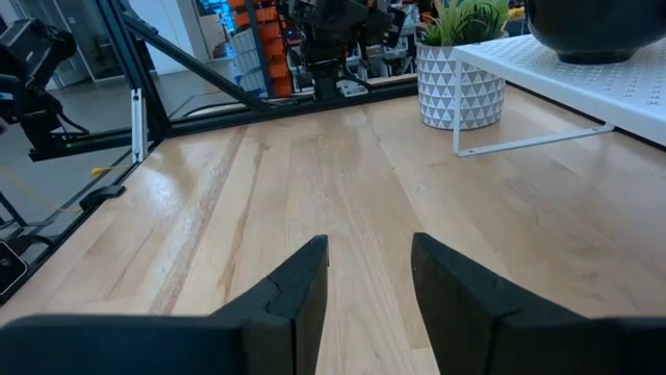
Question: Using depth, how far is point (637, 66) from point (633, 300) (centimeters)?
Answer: 16.5 centimeters.

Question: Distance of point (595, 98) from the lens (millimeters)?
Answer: 200 millimeters.

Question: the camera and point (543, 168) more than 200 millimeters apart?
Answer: Yes.

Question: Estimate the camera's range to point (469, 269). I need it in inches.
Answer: 3.1 inches.

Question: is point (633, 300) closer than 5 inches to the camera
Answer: No.

